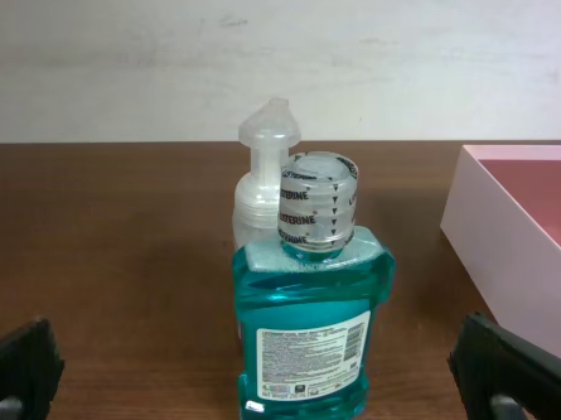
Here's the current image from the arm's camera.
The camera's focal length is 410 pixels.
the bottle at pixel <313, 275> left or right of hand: right
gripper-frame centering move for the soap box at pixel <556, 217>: right 30 cm and down 13 cm
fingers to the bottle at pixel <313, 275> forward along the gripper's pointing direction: 7 cm
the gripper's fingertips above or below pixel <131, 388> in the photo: above
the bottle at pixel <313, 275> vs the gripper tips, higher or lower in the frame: higher
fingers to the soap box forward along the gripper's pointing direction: 29 cm
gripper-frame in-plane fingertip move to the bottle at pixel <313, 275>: right 2 cm and down 4 cm
